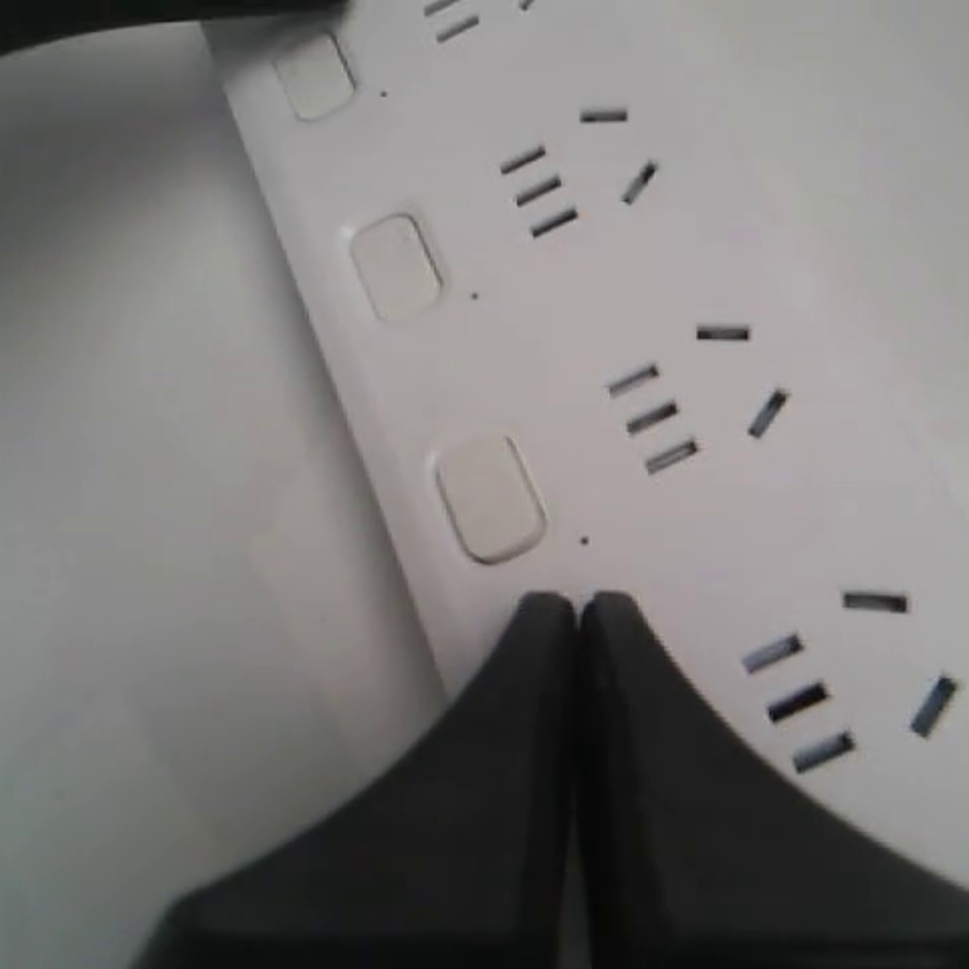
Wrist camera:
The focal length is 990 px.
<question>Give me the depth of the square switch near (487, 497). I need it in centimetres. Number only.</question>
<answer>13.5</answer>
<question>How far should the jaws open to grab the square switch near (487, 497) (centimetres)? Number only.</question>
<answer>1.2</answer>
<question>How much does the square switch near (487, 497) measure along its longest side (centimetres)? Number only.</question>
<answer>1.8</answer>
